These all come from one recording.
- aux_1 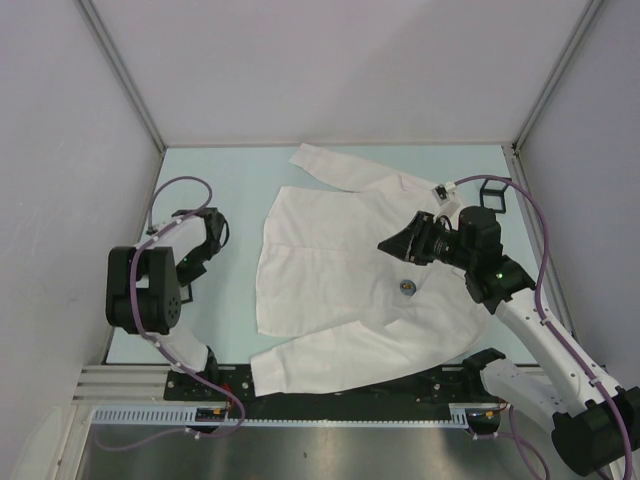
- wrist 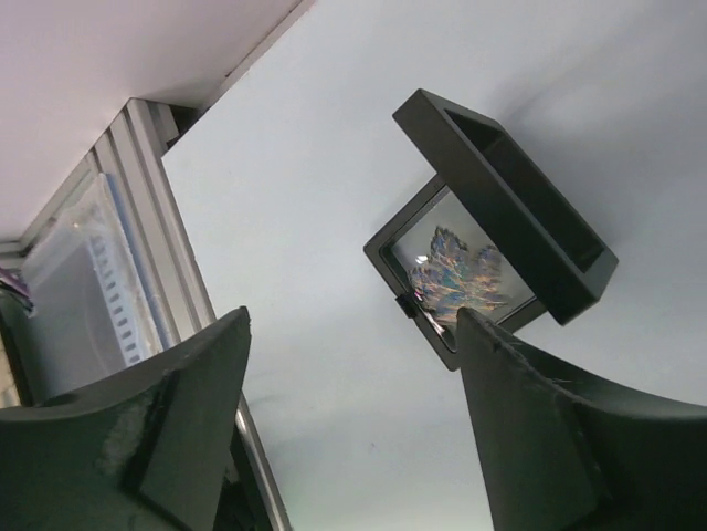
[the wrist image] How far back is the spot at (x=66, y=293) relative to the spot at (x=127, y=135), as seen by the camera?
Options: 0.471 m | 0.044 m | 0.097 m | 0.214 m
0.097 m
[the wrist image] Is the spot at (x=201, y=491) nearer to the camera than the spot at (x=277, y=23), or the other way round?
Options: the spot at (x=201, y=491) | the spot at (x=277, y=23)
the spot at (x=201, y=491)
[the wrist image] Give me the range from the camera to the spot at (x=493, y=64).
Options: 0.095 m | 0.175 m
0.175 m
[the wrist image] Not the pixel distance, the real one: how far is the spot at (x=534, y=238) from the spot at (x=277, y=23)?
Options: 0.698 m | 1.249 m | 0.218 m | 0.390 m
0.218 m
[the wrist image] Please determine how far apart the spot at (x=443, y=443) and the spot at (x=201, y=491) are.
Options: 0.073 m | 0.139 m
0.139 m
